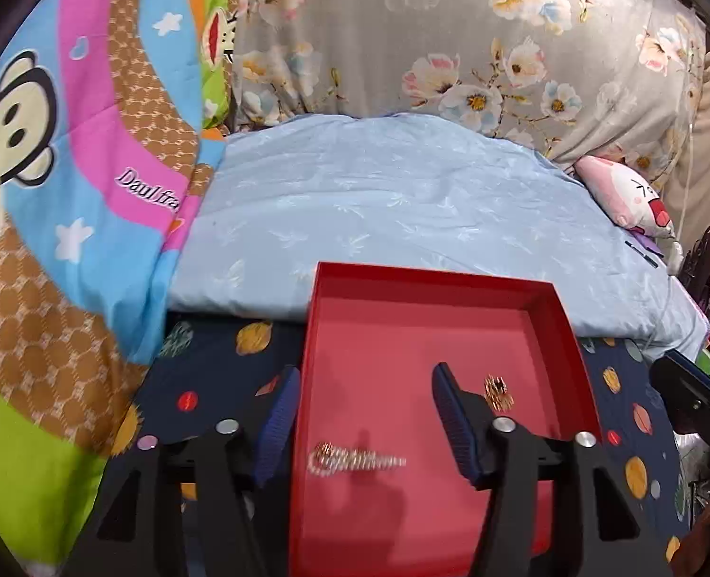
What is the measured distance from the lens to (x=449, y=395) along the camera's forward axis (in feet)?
0.30

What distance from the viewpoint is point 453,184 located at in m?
0.54

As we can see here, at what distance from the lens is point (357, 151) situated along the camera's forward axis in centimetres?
64.0

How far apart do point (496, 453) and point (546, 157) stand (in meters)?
1.15

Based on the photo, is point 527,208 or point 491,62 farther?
point 491,62

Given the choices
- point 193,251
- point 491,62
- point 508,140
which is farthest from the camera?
point 508,140

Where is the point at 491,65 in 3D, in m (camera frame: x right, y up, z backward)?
(0.421, 0.704, -0.640)

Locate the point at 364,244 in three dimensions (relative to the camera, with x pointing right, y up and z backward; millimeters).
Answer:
(11, 54, -354)

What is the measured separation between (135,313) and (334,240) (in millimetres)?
244

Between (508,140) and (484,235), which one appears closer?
(484,235)

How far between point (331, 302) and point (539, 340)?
8.70 inches

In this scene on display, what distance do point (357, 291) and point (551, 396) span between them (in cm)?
21.9

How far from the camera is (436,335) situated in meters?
0.26

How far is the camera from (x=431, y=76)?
2.361ft

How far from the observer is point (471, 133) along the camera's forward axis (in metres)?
0.83

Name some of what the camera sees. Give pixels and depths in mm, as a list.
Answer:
- red tray (548, 317): 251 mm
- small round gold ornament (497, 391): 228 mm

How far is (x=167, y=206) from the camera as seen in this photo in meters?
0.32

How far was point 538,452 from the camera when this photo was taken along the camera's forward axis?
0.06 m
